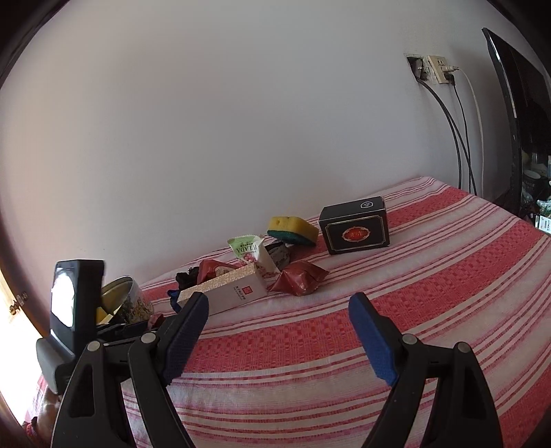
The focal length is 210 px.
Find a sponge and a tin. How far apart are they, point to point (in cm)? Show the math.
Sponge: pixel (292, 228), depth ≈ 30.2 cm
Tin: pixel (129, 297), depth ≈ 27.2 cm
Gap across the image ≈ 28.5 cm
Depth gap = 30.2 - 27.2 = 3.0 cm
Distance = √(gap across the image² + depth gap²) = √(28.5² + 3.0²) = 28.7 cm
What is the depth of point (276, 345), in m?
0.19
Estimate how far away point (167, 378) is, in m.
0.06
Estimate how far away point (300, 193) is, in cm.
42.6
